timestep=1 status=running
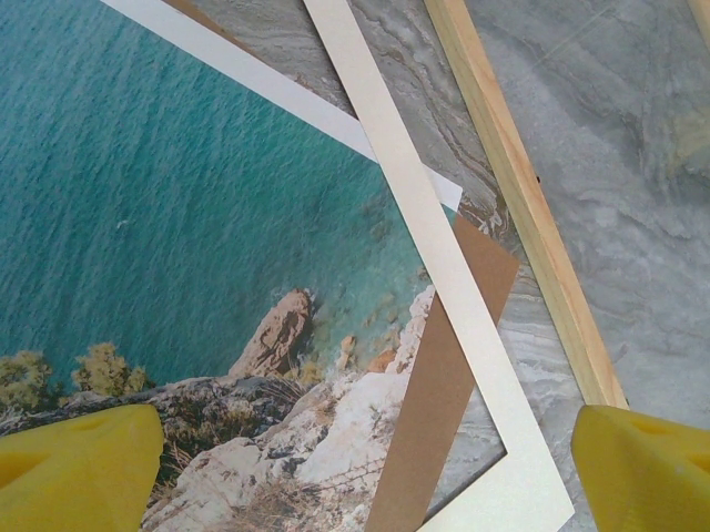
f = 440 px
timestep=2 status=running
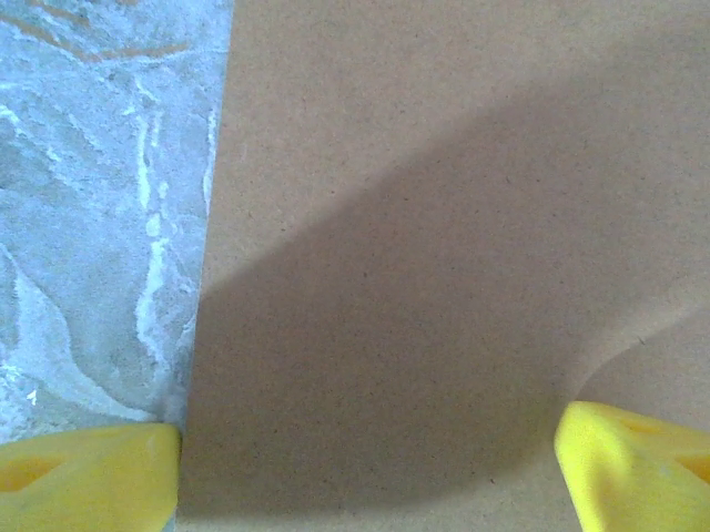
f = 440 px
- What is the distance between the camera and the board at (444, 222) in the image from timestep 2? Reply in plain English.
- 86 mm.
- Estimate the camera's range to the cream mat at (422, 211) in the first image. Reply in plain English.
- 225 mm, roughly.
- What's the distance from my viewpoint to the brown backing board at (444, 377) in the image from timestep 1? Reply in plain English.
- Estimated at 211 mm.
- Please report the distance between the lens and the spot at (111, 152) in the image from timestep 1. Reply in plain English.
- That's 168 mm.
